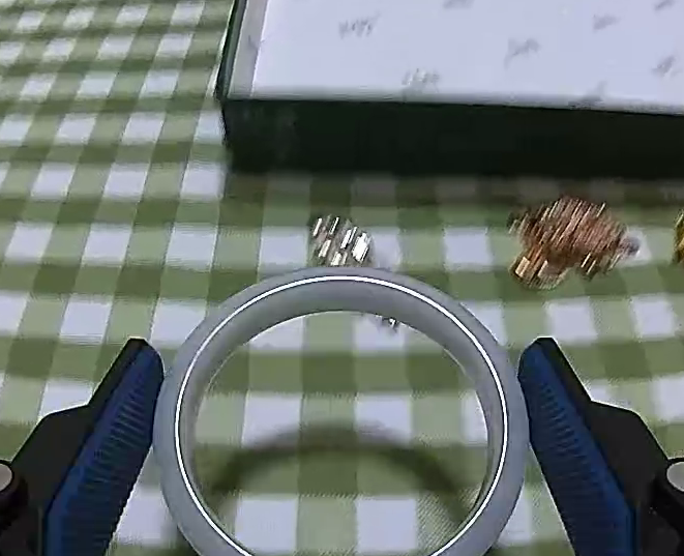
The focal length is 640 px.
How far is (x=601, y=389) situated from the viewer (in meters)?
0.173

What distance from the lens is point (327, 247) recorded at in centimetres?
20.0

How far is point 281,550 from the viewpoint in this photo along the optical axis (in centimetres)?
14.6

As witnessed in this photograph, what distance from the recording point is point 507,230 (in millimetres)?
208

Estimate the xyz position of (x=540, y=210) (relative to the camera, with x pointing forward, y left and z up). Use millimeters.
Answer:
(208, -67, 22)

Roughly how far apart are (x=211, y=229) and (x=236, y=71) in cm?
5.9

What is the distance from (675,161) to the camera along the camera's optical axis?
21.4 centimetres

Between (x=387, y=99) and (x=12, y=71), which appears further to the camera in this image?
(x=12, y=71)

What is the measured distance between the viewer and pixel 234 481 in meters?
0.156

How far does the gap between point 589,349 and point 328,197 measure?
9.9 centimetres

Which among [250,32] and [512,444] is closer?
[512,444]

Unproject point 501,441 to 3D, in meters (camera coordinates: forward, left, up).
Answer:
(0.114, -0.029, -0.031)

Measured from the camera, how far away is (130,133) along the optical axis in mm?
232

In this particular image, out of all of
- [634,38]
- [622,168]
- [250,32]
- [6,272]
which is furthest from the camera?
[634,38]

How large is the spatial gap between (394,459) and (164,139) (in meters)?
0.146

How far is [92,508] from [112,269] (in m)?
0.128

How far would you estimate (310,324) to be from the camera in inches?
7.27
